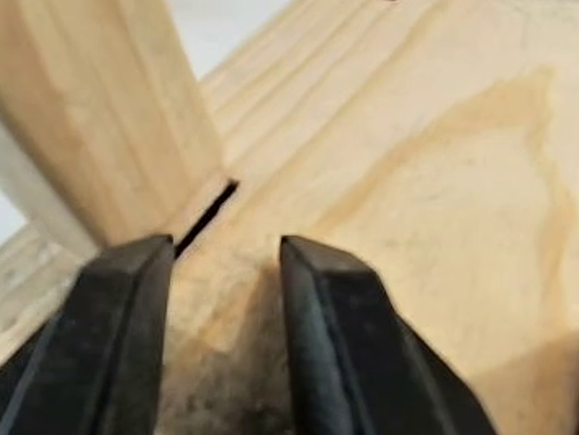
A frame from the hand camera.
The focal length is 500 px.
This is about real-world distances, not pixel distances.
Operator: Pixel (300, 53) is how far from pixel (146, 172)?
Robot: ~3 inches
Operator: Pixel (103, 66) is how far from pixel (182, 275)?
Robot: ~2 inches
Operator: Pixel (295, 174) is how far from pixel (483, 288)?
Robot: ~2 inches
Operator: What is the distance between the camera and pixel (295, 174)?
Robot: ~5 inches
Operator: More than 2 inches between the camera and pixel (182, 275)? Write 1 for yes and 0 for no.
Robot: 1
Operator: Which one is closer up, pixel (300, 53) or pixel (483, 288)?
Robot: pixel (483, 288)
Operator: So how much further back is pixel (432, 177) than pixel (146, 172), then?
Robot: ~1 inch
